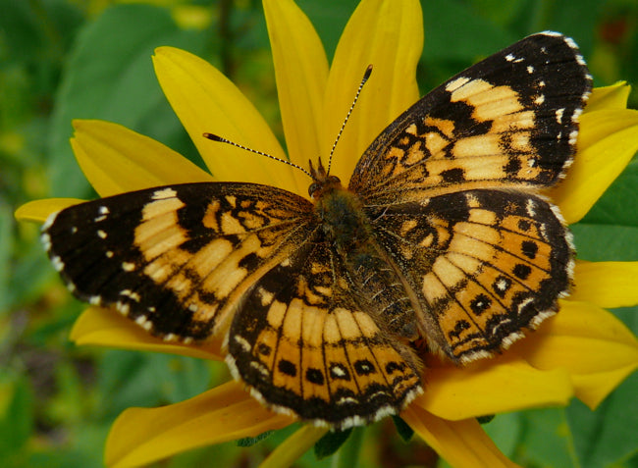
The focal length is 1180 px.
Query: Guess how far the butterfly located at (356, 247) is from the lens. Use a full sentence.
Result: The camera's distance to the butterfly located at (356, 247) comes out to 0.102m.
